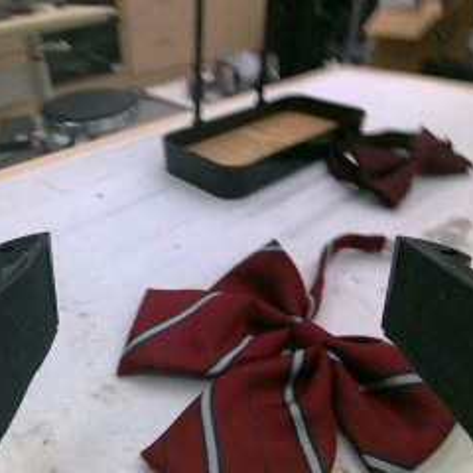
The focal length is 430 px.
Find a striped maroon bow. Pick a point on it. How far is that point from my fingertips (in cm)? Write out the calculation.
Where the fingertips would meet: pixel (214, 264), depth ≈ 11.4 cm
Striped maroon bow: pixel (375, 162), depth ≈ 33.6 cm
Forward = object depth - fingertip depth = 33.6 - 11.4 = 22.2 cm
Right of the fingertips ≈ 14.6 cm
Down from the fingertips ≈ -6.6 cm
Total distance = √(forward² + right² + down²) = √(22.2² + 14.6² + (-6.6)²) = 27.4 cm
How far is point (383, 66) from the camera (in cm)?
210.4
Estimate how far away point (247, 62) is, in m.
2.426
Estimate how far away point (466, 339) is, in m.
0.075
